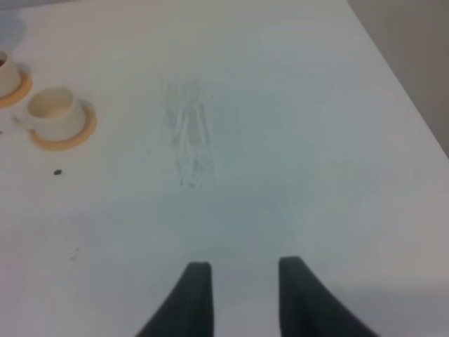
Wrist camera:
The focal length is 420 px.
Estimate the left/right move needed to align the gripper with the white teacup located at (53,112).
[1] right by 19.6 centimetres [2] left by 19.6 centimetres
[2]
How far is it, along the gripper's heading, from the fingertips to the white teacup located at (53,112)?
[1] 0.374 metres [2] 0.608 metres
[1]
